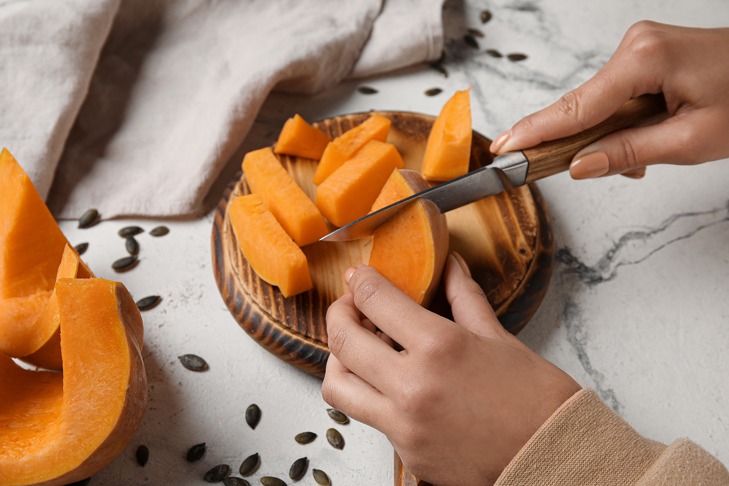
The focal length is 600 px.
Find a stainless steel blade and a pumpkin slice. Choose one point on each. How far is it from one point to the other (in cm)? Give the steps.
Stainless steel blade: at (446, 195), depth ≈ 30.0 cm
Pumpkin slice: at (410, 239), depth ≈ 28.6 cm
Offset in the image plane ≈ 2.9 cm
Depth offset = 30.0 − 28.6 = 1.4 cm
Straight-line distance = √(offset in the image plane² + depth offset²) = √(2.9² + 1.4²) = 3.2 cm
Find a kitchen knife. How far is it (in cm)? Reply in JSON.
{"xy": [515, 166], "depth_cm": 30.1}
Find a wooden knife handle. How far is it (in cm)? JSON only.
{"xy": [577, 142], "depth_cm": 30.6}
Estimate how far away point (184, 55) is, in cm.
42.1
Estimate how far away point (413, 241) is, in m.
0.285
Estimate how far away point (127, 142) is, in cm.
39.7
